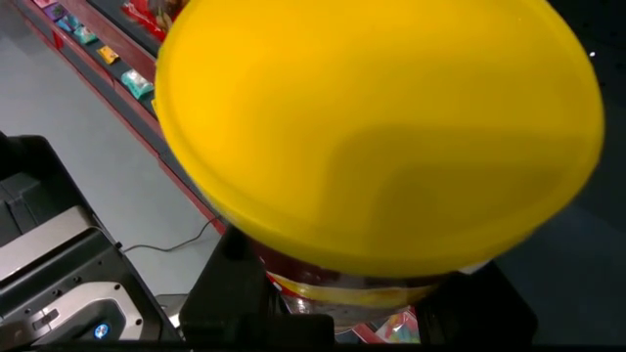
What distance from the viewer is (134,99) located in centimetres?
97.7

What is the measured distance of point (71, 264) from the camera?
451mm

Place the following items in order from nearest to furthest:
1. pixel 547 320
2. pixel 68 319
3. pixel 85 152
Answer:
pixel 547 320
pixel 68 319
pixel 85 152

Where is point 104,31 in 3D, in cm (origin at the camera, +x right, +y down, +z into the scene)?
(-33.2, -23.4, 51.0)

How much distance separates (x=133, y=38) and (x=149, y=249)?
1.00 metres

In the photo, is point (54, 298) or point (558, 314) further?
point (54, 298)

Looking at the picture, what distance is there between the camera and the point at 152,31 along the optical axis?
1.503 feet

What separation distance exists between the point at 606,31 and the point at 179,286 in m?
1.28

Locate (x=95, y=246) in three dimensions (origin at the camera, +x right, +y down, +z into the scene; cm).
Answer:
(-31.5, 10.0, 46.5)

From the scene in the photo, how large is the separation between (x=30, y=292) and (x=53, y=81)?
172.7 centimetres

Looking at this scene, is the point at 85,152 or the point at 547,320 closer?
the point at 547,320

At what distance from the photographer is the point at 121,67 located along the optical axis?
104.1 cm

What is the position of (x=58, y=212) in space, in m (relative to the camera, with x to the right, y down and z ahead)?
(-0.393, 0.054, 0.496)

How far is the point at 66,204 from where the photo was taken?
502 millimetres

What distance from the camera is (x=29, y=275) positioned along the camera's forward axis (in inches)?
17.12

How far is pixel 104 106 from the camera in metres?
1.60

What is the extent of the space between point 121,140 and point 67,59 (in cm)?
62.4

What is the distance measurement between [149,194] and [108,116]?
523 millimetres

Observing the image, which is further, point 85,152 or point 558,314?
point 85,152

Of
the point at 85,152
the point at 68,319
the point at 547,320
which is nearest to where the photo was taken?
the point at 547,320

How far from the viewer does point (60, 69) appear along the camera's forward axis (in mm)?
1728

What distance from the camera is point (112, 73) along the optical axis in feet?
3.38

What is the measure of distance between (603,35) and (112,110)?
1776mm
